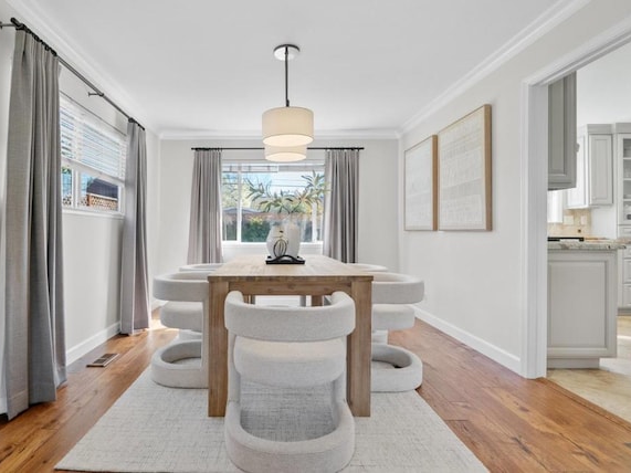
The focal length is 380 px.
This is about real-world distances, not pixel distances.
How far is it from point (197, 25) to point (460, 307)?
311 cm

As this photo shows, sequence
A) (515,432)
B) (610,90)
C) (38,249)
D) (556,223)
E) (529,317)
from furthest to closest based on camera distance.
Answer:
(556,223) → (610,90) → (529,317) → (38,249) → (515,432)

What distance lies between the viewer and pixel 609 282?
268cm

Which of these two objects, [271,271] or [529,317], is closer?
[271,271]

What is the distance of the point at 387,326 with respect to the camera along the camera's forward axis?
7.87ft

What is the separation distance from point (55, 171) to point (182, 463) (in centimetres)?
185

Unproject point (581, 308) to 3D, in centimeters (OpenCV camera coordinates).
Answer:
(190, 52, 269)

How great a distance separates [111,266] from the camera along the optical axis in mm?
3538

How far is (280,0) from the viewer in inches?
88.0

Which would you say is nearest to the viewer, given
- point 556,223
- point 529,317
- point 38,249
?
point 38,249

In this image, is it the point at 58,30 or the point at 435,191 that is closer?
the point at 58,30

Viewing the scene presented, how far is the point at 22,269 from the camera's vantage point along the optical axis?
6.69 ft

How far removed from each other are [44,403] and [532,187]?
10.8 feet

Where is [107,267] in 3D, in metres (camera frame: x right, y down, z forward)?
(-1.86, 0.28, 3.47)

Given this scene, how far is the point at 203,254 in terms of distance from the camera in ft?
16.2

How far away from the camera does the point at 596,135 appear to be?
16.0 feet

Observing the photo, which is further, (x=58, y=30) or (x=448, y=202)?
(x=448, y=202)

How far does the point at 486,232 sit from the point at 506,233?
0.26m

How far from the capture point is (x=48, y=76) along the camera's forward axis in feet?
7.63

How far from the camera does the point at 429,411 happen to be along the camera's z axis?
2038 millimetres

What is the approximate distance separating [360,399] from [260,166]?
3.90 metres

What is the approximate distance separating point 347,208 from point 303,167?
0.88m

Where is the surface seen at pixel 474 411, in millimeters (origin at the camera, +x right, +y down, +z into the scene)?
(869, 955, 2065)
